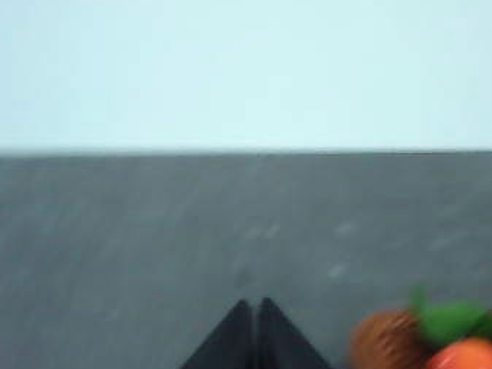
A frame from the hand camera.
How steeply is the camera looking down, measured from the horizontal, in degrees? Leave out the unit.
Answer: 24
